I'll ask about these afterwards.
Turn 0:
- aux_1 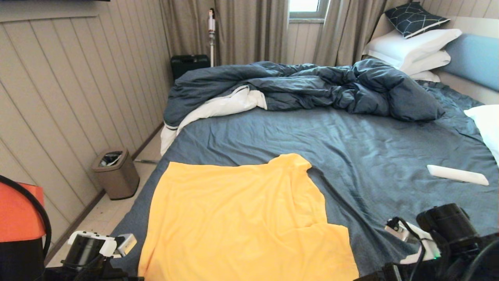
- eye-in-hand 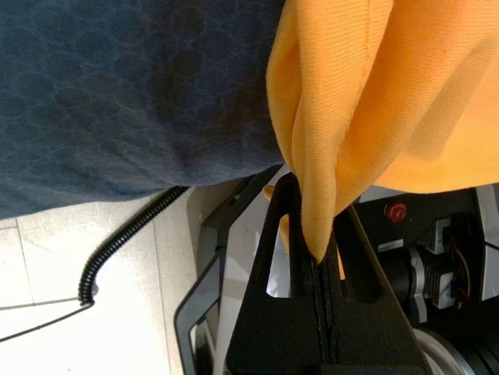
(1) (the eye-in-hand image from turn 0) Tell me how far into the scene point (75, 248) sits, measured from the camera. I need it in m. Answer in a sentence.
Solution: In camera coordinates, point (75, 248) has a depth of 0.639m.
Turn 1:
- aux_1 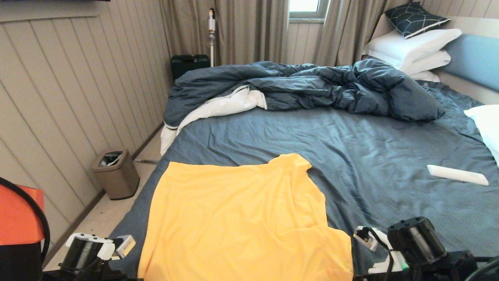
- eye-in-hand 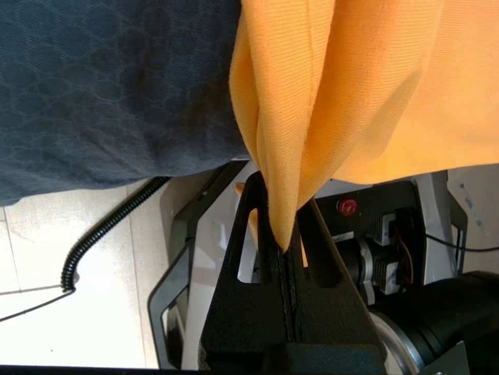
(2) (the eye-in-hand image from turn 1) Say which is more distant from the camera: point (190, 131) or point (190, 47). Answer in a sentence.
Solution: Of point (190, 131) and point (190, 47), the more distant from the viewpoint is point (190, 131).
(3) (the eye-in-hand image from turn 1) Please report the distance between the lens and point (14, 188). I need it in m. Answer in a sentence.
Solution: From the lens, point (14, 188) is about 0.121m away.
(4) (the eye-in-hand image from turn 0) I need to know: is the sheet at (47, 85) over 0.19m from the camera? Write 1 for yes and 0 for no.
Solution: 0
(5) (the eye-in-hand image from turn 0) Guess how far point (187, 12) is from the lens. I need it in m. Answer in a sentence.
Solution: The camera is separated from point (187, 12) by 0.080m.
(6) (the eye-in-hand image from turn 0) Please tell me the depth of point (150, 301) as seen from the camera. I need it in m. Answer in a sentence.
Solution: The estimated depth of point (150, 301) from the camera is 0.698m.
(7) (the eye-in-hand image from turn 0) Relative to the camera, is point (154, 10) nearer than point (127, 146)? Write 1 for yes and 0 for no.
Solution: 1
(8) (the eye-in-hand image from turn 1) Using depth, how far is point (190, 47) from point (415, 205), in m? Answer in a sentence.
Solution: A straight line from point (190, 47) to point (415, 205) would be 0.553m long.
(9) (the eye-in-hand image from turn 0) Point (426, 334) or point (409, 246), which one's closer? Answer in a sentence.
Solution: In the depth comparison of point (409, 246) and point (426, 334), the closer one is point (426, 334).
